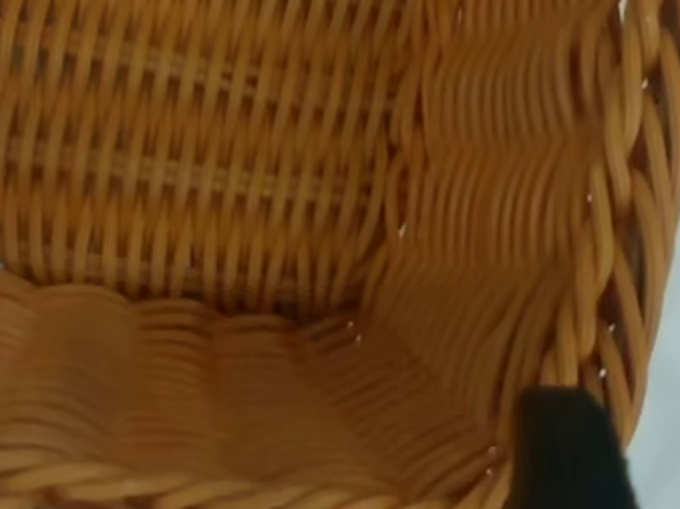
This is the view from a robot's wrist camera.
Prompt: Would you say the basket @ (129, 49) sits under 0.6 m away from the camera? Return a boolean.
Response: true

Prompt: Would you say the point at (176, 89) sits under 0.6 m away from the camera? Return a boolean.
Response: true

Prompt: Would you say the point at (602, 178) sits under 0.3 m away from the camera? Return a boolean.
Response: true

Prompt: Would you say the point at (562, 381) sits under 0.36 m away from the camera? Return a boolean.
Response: true

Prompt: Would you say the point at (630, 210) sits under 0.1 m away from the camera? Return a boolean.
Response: false

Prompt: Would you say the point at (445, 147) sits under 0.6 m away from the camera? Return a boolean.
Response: true

